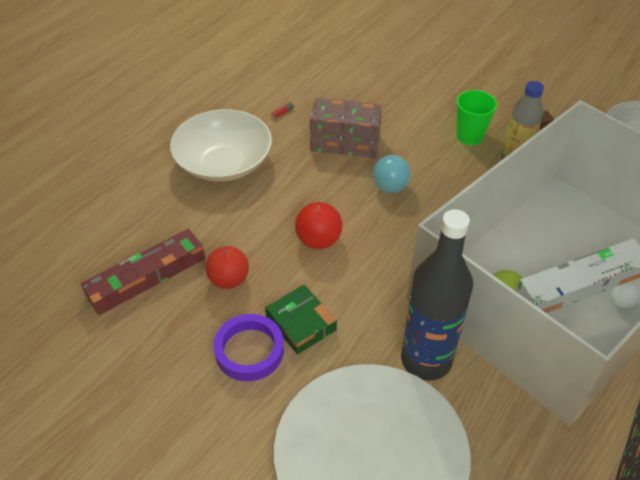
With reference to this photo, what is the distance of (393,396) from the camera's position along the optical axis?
39.32 inches

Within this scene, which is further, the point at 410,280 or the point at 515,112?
the point at 515,112

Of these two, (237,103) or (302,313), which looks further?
(237,103)

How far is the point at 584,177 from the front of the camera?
1.246 meters

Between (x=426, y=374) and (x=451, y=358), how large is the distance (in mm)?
43

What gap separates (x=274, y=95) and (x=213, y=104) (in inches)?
4.90

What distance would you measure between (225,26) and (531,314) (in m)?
1.031

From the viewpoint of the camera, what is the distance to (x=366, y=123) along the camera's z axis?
4.189 ft

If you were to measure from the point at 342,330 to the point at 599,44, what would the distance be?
3.102 feet

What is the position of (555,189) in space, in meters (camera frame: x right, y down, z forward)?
(0.419, -0.090, 1.273)

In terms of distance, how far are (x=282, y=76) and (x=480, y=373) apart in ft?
2.530

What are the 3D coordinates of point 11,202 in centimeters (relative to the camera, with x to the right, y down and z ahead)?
(-54.2, -6.6, 125.6)

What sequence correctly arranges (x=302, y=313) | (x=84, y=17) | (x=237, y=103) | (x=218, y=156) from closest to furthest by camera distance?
(x=302, y=313) < (x=218, y=156) < (x=237, y=103) < (x=84, y=17)

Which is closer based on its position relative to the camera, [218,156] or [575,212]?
[575,212]

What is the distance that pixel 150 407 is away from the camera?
0.997 meters

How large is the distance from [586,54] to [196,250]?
3.169 feet

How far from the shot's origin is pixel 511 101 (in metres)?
1.440

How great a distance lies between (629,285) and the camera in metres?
1.079

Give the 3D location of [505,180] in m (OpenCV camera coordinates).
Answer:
(0.291, -0.094, 1.124)

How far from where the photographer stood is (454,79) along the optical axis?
1.487 metres

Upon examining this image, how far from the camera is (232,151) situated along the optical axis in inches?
52.63

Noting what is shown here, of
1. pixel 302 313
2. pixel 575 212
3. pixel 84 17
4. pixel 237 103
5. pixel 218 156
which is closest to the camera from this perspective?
pixel 302 313

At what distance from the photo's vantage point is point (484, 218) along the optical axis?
3.788ft
